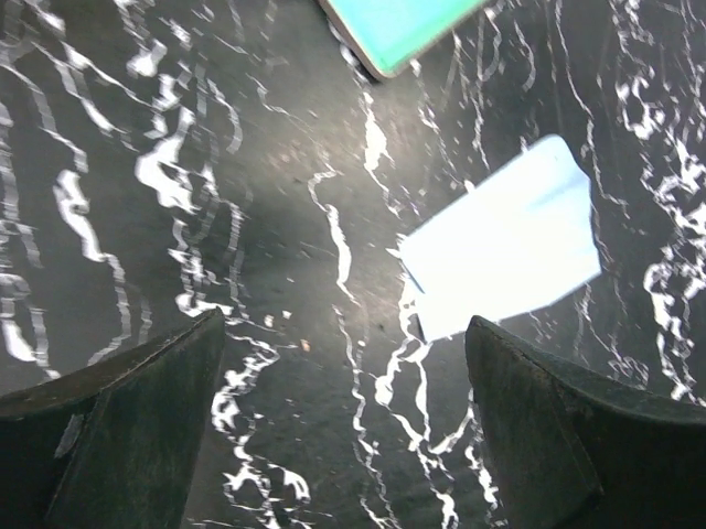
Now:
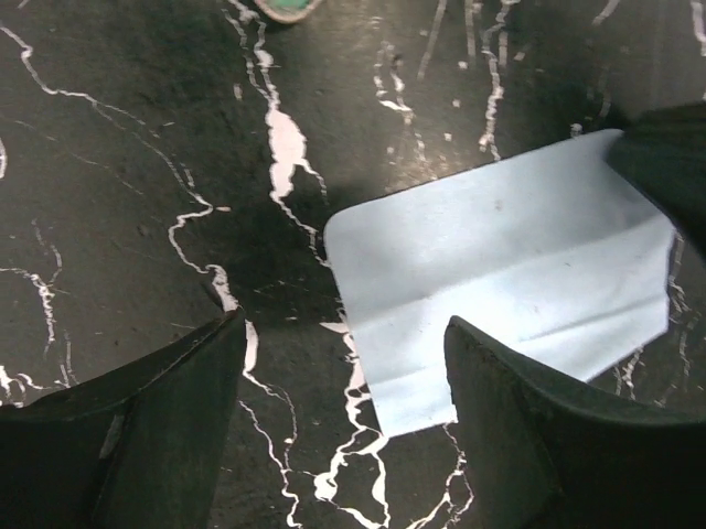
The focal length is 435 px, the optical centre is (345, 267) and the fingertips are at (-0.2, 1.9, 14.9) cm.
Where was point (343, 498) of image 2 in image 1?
[396, 404]
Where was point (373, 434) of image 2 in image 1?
[417, 343]
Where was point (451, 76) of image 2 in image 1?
[457, 111]
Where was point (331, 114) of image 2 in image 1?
[399, 127]
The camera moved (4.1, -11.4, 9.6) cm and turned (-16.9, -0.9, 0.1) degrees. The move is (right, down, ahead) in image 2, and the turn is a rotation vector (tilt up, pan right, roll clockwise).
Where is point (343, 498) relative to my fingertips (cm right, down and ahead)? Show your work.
In image 1: (396, 404)
Lens distortion: small
With the camera's turn undone = (396, 404) rotated by (16.9, 0.9, -0.1) degrees = (401, 271)
Disparity in y = 271 - 498 = -227 px
Pixels from centre = 271 - 267 = 4 px
Depth = (focal length × move down - pixels from centre × move ahead) / disparity = (435 × (-11.4) - 4 × 9.6) / (-227) = (-4959 - 38.4) / (-227) = -4997.4 / (-227) = 22.0 cm
Right of the camera = (x - centre x) × depth / focal length = (343 - 345) × 22.0 / 435 = -0.1 cm
Down from the camera = (y - centre y) × depth / focal length = (498 - 267) × 22.0 / 435 = 11.7 cm
Offset = (right, down, depth) - fingertips = (-0.1, 11.7, 22.0) - (-0.2, 1.9, 14.9) = (0.1, 9.8, 7.1) cm
Would the fingertips close on that exact spot? no
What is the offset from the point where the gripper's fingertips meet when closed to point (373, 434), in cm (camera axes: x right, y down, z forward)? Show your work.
In image 1: (417, 343)
Lens distortion: small
With the camera's turn undone = (417, 343) rotated by (16.9, 0.9, -0.1) degrees = (424, 214)
Disparity in y = 214 - 434 = -220 px
Pixels from centre = 214 - 267 = -53 px
Depth = (focal length × move down - pixels from centre × move ahead) / disparity = (435 × (-11.4) - (-53) × 9.6) / (-220) = (-4959 - (-508.8)) / (-220) = -4450.2 / (-220) = 20.2 cm
Right of the camera = (x - centre x) × depth / focal length = (373 - 345) × 20.2 / 435 = 1.3 cm
Down from the camera = (y - centre y) × depth / focal length = (434 - 267) × 20.2 / 435 = 7.8 cm
Offset = (right, down, depth) - fingertips = (1.3, 7.8, 20.2) - (-0.2, 1.9, 14.9) = (1.5, 5.9, 5.3) cm
Would the fingertips close on that exact spot? no
